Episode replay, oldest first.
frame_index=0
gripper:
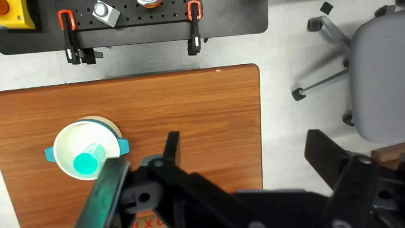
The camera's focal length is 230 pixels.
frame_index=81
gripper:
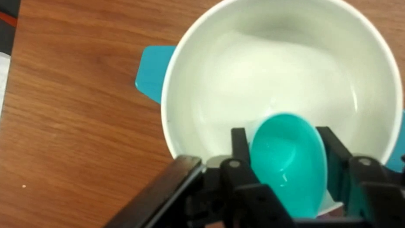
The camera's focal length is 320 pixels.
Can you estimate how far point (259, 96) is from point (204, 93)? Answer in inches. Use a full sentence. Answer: Point (204, 93) and point (259, 96) sit about 1.6 inches from each other.
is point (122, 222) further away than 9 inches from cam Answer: No
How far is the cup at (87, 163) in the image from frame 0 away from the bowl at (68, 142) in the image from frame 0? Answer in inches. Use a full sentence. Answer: A straight line from the cup at (87, 163) in the image from frame 0 to the bowl at (68, 142) in the image from frame 0 would be 3.3 inches long.
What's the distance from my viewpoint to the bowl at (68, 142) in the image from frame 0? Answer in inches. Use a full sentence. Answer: As far as I can tell, the bowl at (68, 142) in the image from frame 0 is 19.5 inches from the camera.
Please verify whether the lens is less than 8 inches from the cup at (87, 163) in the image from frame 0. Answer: No
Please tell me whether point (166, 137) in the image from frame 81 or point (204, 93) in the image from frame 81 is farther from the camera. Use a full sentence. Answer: As for point (166, 137) in the image from frame 81 and point (204, 93) in the image from frame 81, the farther away is point (204, 93) in the image from frame 81.
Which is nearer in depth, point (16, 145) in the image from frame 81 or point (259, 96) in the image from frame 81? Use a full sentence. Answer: Looking at point (16, 145) in the image from frame 81 and point (259, 96) in the image from frame 81, what sits nearer the lens is point (259, 96) in the image from frame 81.
